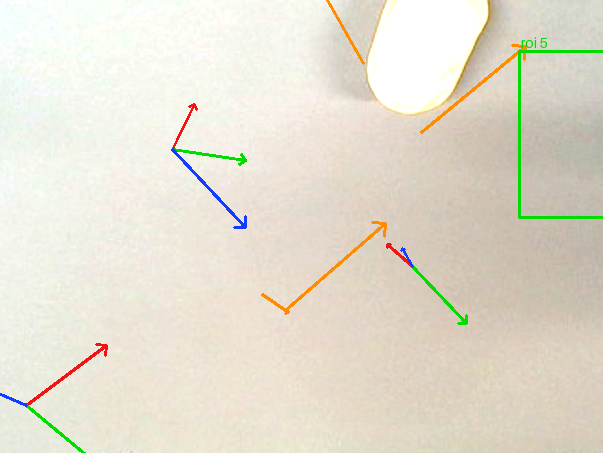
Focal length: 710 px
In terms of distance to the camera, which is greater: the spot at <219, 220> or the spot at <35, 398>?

spot at <35, 398>

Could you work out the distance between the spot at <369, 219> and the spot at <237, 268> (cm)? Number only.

10.2

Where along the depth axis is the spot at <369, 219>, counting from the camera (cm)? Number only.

48.3

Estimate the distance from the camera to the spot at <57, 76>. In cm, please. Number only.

46.4

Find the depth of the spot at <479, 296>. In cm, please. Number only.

50.0

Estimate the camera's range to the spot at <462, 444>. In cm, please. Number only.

56.3

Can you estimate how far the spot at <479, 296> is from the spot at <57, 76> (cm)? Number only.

31.5

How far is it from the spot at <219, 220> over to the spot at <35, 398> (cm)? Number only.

22.7

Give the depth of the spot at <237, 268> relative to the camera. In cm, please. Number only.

51.2

